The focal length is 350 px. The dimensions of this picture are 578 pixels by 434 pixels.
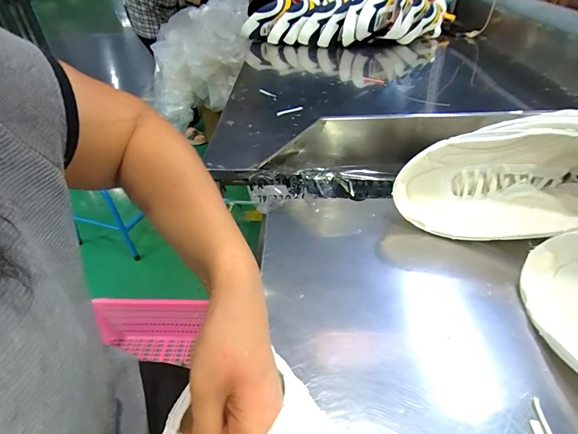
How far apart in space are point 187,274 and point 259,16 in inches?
44.49

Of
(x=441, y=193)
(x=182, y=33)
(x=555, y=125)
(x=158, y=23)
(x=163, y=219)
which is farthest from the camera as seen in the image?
(x=158, y=23)

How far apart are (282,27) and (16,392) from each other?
126.3 centimetres

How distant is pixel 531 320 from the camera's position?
0.375 metres

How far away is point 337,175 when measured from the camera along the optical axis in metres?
0.573

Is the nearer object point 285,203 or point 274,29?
point 285,203

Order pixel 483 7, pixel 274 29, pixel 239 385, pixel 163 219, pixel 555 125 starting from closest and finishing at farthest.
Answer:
pixel 239 385
pixel 163 219
pixel 555 125
pixel 274 29
pixel 483 7

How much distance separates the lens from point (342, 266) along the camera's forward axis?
1.439 ft

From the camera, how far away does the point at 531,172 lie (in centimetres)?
47.9

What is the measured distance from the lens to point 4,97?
0.213 m

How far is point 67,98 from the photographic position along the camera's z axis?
0.254 m

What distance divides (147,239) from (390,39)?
4.439 feet

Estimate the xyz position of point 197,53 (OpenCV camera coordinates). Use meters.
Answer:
(-0.431, -0.770, 1.605)

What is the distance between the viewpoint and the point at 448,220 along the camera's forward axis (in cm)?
48.1

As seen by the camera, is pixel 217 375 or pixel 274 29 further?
pixel 274 29

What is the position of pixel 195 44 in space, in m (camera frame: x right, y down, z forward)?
(-0.438, -0.805, 1.585)

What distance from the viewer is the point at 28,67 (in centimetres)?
23.0

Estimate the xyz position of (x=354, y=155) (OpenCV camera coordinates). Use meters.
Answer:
(0.105, -0.099, 0.562)

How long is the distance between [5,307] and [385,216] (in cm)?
43.6

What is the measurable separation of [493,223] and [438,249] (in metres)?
0.076

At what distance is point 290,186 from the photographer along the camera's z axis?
1.930 feet

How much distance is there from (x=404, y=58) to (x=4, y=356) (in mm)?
1266

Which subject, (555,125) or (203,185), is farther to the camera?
(555,125)
